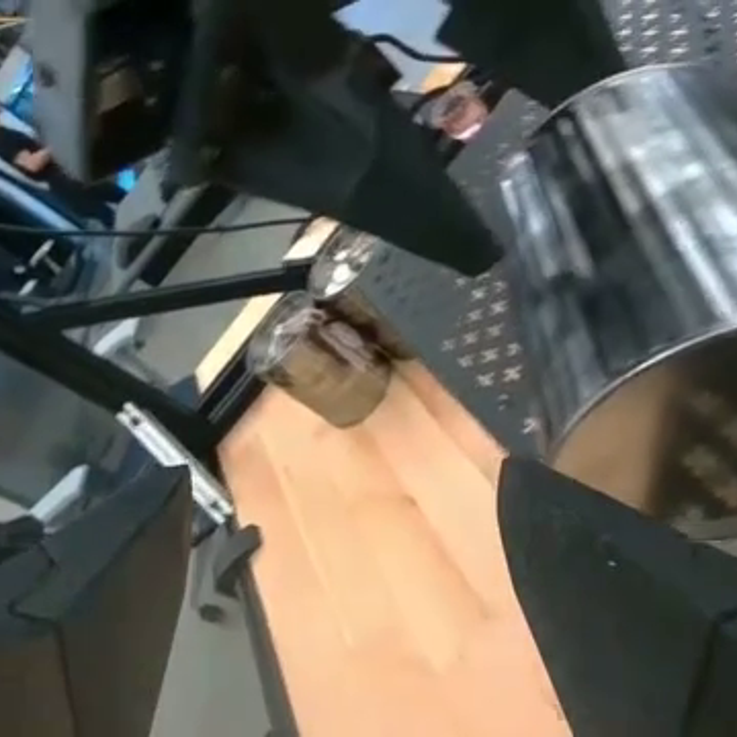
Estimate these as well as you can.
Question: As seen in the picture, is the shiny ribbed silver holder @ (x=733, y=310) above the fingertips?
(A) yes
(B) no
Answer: A

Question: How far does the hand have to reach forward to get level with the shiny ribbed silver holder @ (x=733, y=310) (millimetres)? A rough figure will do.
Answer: 5 mm

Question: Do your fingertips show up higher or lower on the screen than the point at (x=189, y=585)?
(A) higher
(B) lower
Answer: A

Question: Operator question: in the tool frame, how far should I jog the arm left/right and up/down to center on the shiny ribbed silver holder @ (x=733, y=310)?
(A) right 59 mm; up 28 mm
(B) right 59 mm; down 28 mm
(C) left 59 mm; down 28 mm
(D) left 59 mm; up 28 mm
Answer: A

